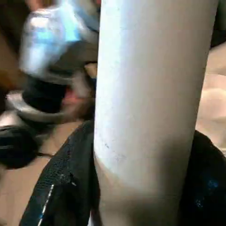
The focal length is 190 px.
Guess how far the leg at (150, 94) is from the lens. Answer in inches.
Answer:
2.4 inches
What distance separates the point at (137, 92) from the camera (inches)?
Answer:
2.4 inches
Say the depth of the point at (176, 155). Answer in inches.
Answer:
2.6 inches
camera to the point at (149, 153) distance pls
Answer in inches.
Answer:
2.6 inches
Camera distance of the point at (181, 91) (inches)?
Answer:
2.4 inches
